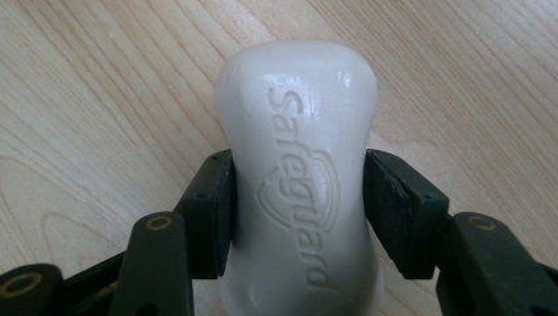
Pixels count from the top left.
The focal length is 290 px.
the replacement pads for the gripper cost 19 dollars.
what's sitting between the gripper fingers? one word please soap
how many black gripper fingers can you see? there are two black gripper fingers.
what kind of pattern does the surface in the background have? light wood grain
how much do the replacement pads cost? they cost 19 dollars.
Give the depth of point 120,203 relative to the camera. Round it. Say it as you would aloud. Eleven centimetres
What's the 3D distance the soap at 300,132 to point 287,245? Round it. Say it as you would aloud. Three centimetres
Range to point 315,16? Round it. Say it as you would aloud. Eleven centimetres
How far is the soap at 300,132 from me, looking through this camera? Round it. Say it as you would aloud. Seven centimetres
